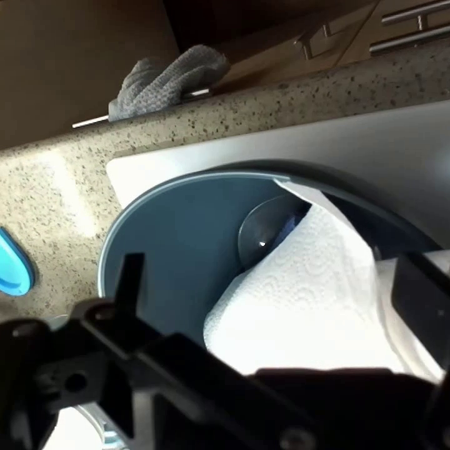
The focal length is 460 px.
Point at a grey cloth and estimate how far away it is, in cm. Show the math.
Location: (155, 85)
Edge pixels: (119, 92), (229, 64)
Size in the image = √((229 - 119)² + (92 - 64)²) = 114 px
True size ≈ 13.9 cm
Depth = focal length × true size / size in the image = 460 × 13.9 / 114 = 56.1 cm
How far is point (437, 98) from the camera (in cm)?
32.2
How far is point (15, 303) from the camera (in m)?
0.73
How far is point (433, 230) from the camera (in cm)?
36.7
